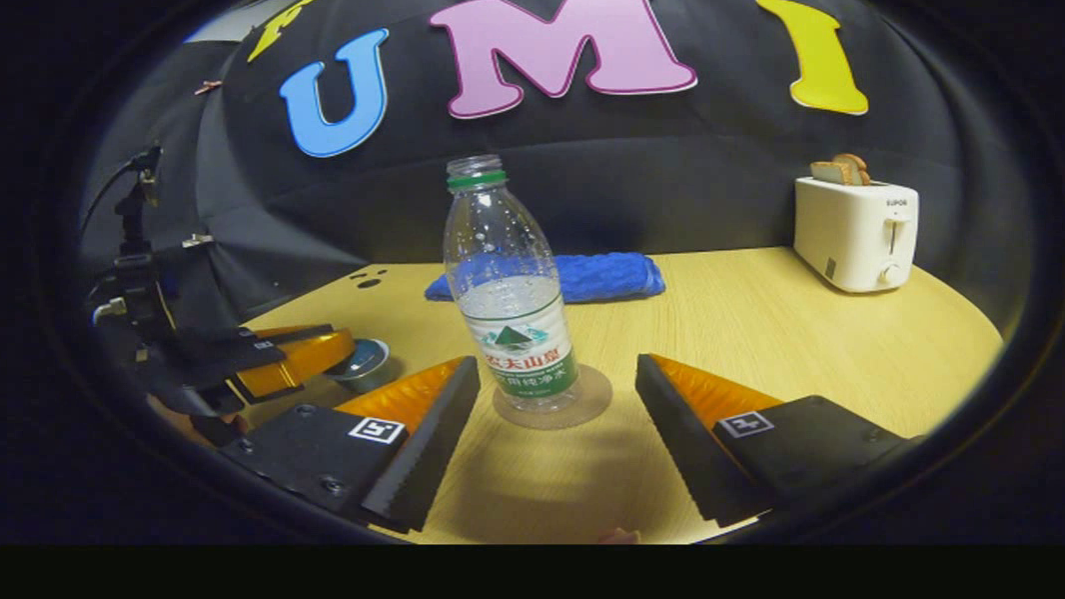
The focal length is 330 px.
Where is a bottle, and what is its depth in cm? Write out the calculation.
Pixel: (511, 298)
Edge pixels: (453, 299), (558, 273)
Span in the image = sqrt((558 - 453)^2 + (299 - 273)^2) = 108 px
True span: about 6.6 cm
Distance from the camera = focal length * true span / span in the image = 330 * 6.6 / 108 = 20.2 cm
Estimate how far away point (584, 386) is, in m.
0.267
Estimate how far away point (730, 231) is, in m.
0.544
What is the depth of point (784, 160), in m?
0.449
